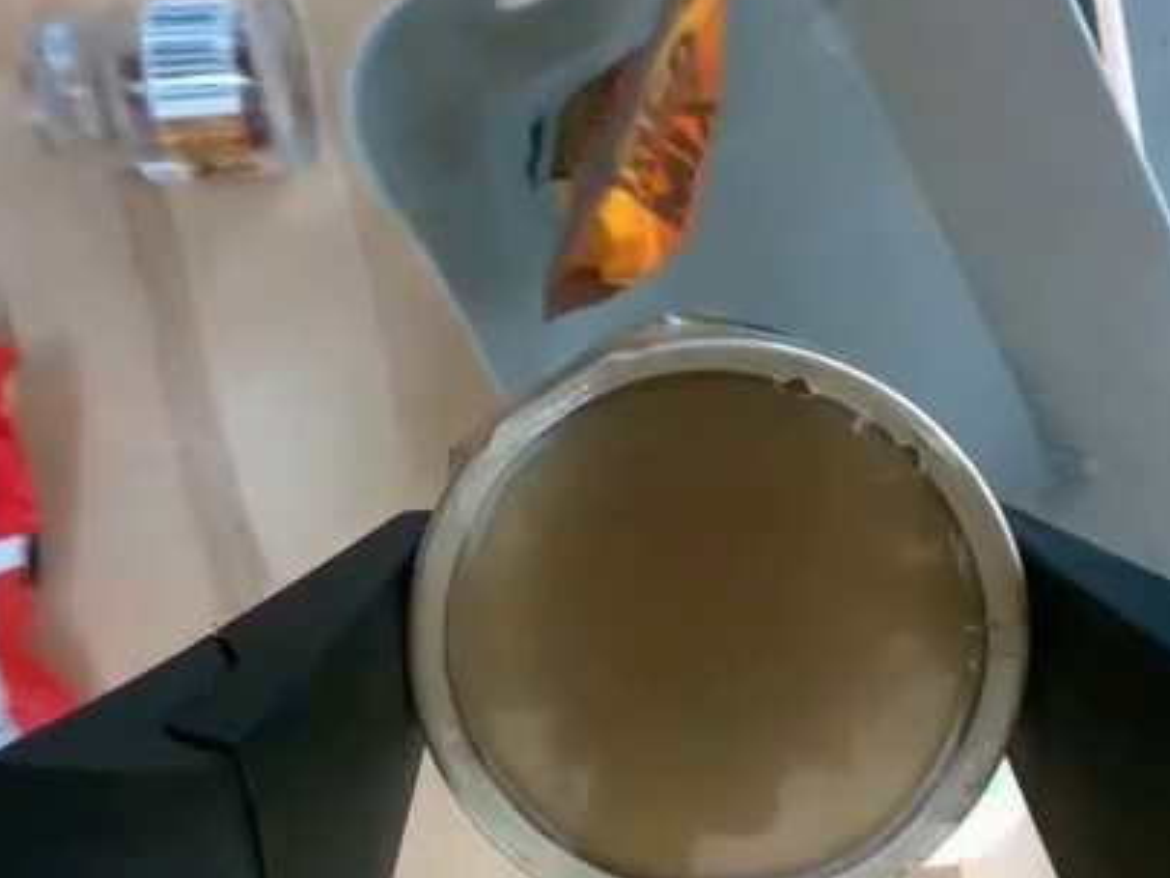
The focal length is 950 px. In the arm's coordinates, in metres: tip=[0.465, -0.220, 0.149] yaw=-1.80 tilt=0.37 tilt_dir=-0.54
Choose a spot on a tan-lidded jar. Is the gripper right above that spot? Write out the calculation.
Tan-lidded jar: pixel (722, 609)
Where the gripper would land: (721, 561)
Gap right in the picture ≈ -0.004 m
Gap up in the picture ≈ -0.001 m
Picture right, in the arm's axes = (cos(yaw), sin(yaw)) = (cos(-1.80), sin(-1.80)) = (-0.227, -0.974)
Picture up, in the arm's axes = (-sin(yaw), cos(yaw)) = (0.974, -0.227)
Move = gap right × picture right + gap up × picture up = -0.004 × (-0.227, -0.974) + (-0.001) × (0.974, -0.227) = (0.000, 0.004) m
New position = tip + move = (0.465, -0.220) + (0.000, 0.004) = (0.465, -0.216) m
Distance to move = √(0.000² + 0.004²) = 0.004 m
Lined up (within 0.02 m)? 0.004 < 0.02, so yes
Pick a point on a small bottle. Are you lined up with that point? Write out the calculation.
Small bottle: pixel (166, 82)
Where the gripper would land: (721, 561)
Gap right in the picture ≈ -0.098 m
Gap up in the picture ≈ 0.086 m
Picture right, in the arm's axes = (cos(yaw), sin(yaw)) = (cos(-1.80), sin(-1.80)) = (-0.227, -0.974)
Picture up, in the arm's axes = (-sin(yaw), cos(yaw)) = (0.974, -0.227)
Move = gap right × picture right + gap up × picture up = -0.098 × (-0.227, -0.974) + 0.086 × (0.974, -0.227) = (0.106, 0.076) m
New position = tip + move = (0.465, -0.220) + (0.106, 0.076) = (0.571, -0.144) m
Distance to move = √(0.106² + 0.076²) = 0.130 m
Lined up (within 0.02 m)? 0.130 ≥ 0.02, so no
